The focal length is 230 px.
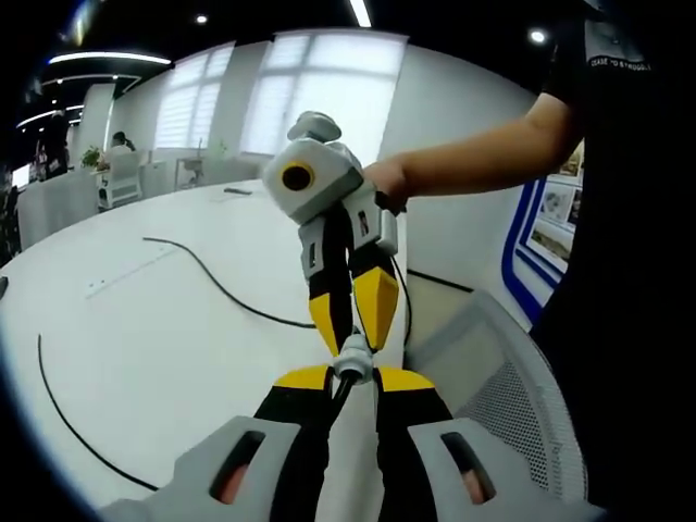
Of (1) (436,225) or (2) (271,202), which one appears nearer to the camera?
(2) (271,202)

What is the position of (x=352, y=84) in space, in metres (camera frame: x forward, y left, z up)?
(1.966, -0.008, 1.968)

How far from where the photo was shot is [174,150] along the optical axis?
267.3 cm

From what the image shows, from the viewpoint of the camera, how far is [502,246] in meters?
2.066

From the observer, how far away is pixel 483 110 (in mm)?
1701

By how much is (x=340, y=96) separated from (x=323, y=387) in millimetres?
2733

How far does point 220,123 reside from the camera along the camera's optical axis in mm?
2401

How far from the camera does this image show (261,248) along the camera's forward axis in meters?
0.598

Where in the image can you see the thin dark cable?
[346,385]

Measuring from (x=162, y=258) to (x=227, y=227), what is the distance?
0.906 ft

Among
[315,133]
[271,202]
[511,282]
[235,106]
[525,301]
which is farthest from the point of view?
[235,106]

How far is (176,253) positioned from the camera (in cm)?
45.1

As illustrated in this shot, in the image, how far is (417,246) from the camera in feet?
7.999

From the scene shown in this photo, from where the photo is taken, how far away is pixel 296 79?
6.689 feet

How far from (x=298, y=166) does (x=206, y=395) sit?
27.4 centimetres

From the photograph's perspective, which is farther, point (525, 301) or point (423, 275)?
point (423, 275)

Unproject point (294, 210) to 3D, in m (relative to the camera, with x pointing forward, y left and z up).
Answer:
(0.196, 0.051, 0.047)

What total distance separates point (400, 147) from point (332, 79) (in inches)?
45.18
